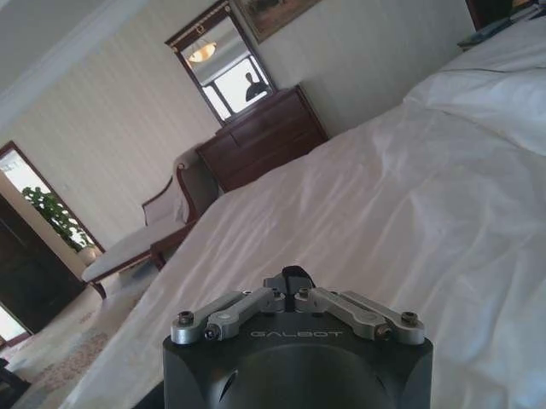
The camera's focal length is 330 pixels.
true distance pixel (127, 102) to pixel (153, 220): 1.37 metres
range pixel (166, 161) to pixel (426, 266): 3.68 metres
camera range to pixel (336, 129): 3.48 metres
